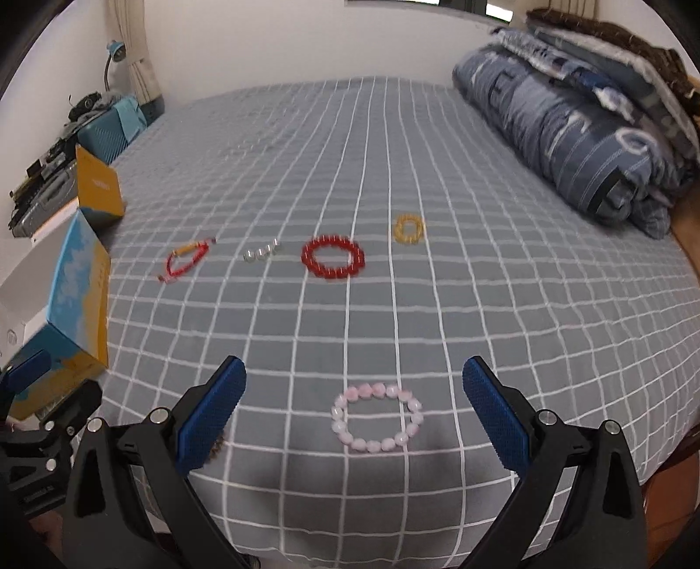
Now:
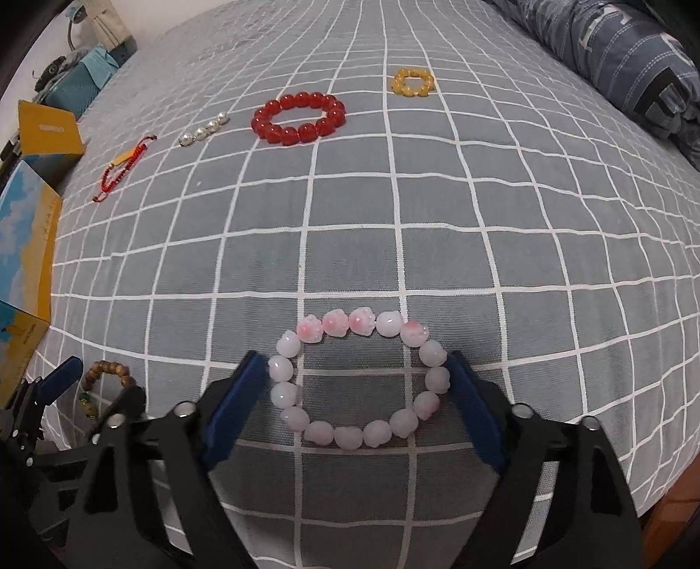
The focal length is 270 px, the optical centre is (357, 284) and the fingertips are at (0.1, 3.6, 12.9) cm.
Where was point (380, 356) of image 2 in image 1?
[387, 408]
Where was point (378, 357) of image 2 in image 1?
[387, 408]
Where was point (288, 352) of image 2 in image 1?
[341, 405]
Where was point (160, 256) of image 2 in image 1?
[245, 344]
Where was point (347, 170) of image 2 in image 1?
[368, 303]
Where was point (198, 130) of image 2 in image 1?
[259, 251]
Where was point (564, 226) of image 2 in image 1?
[497, 333]
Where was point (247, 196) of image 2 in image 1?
[307, 316]
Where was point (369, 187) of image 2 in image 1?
[381, 316]
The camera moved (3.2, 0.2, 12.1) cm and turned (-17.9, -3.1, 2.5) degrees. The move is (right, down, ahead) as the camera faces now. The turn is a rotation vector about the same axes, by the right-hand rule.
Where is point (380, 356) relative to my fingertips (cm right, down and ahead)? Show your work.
Same point in image 1: (387, 408)
Lens distortion: too large to triangulate
Depth ≈ 11.7 cm
Right of the camera = (x - centre x) · depth / focal length = (380 - 357) · 11.7 / 270 = 1.0 cm
Down from the camera = (y - centre y) · depth / focal length = (356 - 284) · 11.7 / 270 = 3.1 cm
Offset = (right, down, depth) - fingertips = (1.0, 3.1, 11.7) - (0.1, 3.6, 12.9) = (0.9, -0.5, -1.2) cm
Would closing now pinch that exact spot? yes
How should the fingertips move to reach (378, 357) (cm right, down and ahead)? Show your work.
Same point in image 1: (387, 408)
Lens distortion: too large to triangulate
Depth ≈ 11.7 cm
Right of the camera = (x - centre x) · depth / focal length = (378 - 357) · 11.7 / 270 = 0.9 cm
Down from the camera = (y - centre y) · depth / focal length = (357 - 284) · 11.7 / 270 = 3.2 cm
Offset = (right, down, depth) - fingertips = (0.9, 3.2, 11.7) - (0.1, 3.6, 12.9) = (0.8, -0.4, -1.2) cm
Would closing now pinch that exact spot? yes
